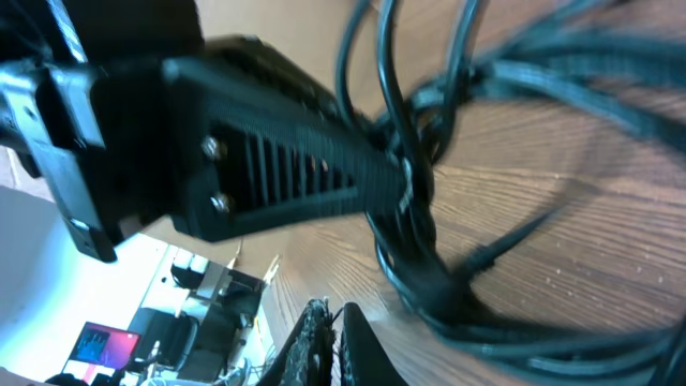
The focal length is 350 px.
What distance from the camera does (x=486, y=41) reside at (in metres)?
0.511

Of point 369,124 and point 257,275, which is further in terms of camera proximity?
point 257,275

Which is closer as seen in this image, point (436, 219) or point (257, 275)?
point (436, 219)

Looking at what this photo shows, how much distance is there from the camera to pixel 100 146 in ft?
0.319

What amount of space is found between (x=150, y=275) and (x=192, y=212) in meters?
3.875

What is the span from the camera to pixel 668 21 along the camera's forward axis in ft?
0.941

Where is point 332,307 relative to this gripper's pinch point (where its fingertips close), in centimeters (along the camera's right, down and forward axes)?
(-1.2, 15.4, 47.4)

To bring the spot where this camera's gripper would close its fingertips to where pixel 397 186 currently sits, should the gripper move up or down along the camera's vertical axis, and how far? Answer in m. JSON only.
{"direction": "up", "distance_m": 0.036}

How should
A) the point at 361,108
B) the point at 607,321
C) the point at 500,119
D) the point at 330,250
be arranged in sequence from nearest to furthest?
the point at 607,321
the point at 500,119
the point at 330,250
the point at 361,108

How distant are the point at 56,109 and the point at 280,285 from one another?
0.792 metres

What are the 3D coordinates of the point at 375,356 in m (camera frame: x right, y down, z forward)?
(0.007, 0.030, 0.064)

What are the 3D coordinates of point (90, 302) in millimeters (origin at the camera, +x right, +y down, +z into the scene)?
(-2347, 1049, 3241)

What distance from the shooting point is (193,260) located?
1.280 metres

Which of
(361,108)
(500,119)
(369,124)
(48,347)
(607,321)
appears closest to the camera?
(369,124)

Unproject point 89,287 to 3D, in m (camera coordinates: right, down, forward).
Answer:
(-2.352, 0.906, 3.234)

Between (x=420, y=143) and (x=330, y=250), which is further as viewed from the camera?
(x=330, y=250)

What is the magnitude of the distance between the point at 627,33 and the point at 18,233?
412.8cm

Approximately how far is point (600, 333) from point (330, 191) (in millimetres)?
237

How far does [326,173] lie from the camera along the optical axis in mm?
116

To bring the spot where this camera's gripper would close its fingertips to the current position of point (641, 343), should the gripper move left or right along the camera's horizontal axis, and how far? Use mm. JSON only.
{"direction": "right", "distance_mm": 187}

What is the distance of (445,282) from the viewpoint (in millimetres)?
122

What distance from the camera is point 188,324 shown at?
131.43 inches

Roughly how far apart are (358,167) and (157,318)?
3.739 m

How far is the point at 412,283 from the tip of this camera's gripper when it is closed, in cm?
3.9

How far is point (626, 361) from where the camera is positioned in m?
0.215

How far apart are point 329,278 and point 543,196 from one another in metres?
0.401

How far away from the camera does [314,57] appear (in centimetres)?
91.3
